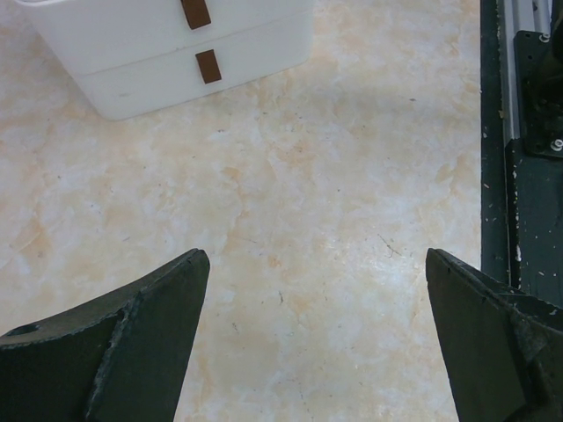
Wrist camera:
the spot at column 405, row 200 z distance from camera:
15.9 in
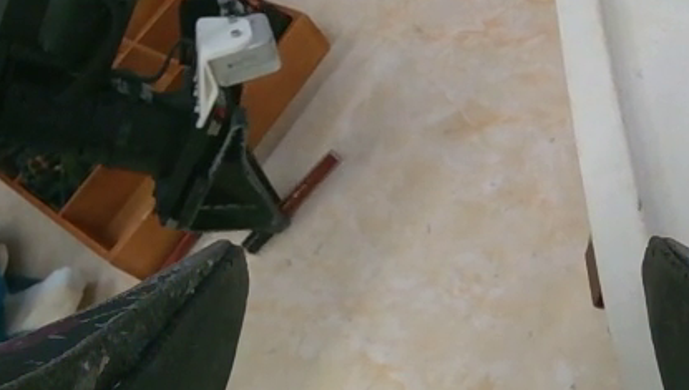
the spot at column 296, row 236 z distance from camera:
22.8 in
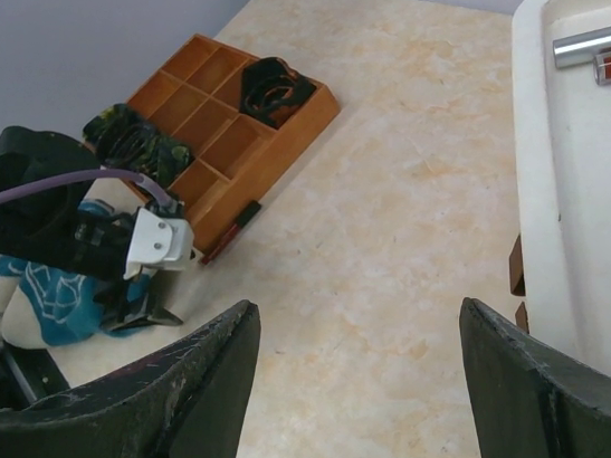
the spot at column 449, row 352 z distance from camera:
16.5 in
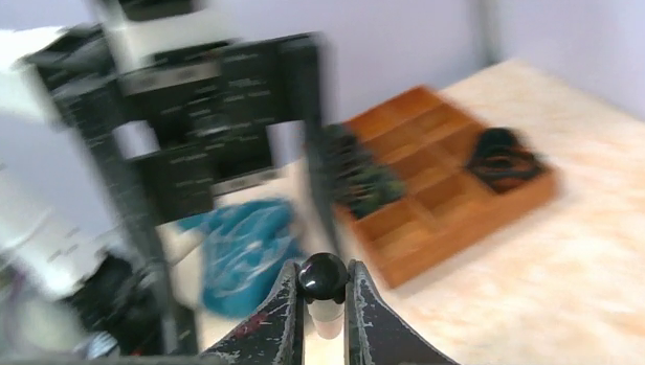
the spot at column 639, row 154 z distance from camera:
23.3 in
